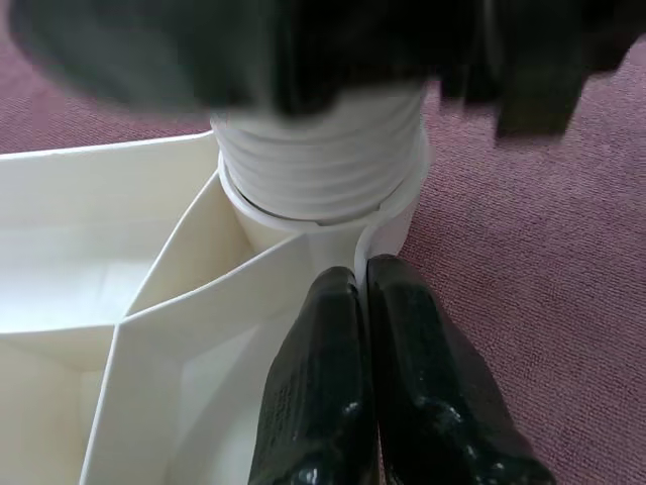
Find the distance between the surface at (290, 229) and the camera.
108 mm
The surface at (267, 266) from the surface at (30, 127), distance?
189 mm
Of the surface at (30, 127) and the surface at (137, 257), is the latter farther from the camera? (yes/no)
no
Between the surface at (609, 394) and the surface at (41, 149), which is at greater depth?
the surface at (41, 149)
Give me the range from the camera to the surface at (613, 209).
146 mm
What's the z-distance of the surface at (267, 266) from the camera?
117 mm
